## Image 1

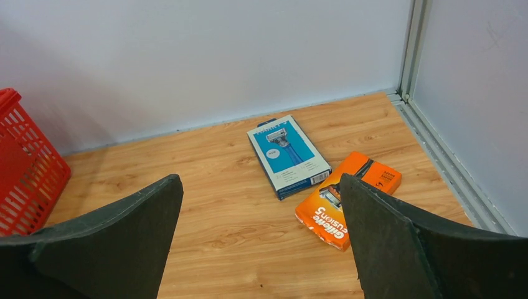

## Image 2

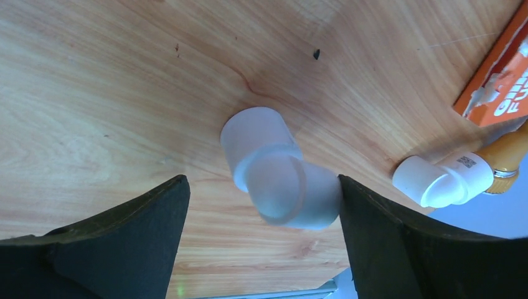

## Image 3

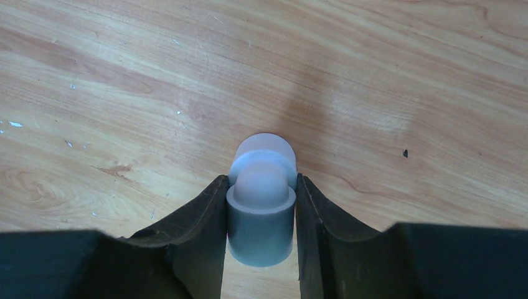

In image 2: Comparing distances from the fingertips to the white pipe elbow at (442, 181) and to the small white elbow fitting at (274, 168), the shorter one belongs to the small white elbow fitting.
